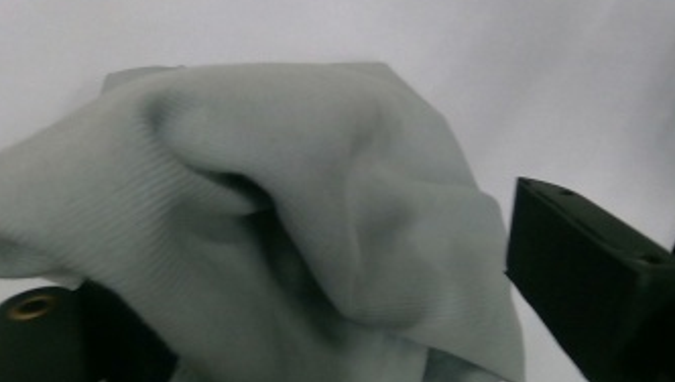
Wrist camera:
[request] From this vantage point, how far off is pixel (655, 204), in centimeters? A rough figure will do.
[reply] Around 26 cm.
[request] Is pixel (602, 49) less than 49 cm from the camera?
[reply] Yes.
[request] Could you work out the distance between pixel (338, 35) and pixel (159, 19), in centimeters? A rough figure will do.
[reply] Around 10 cm.
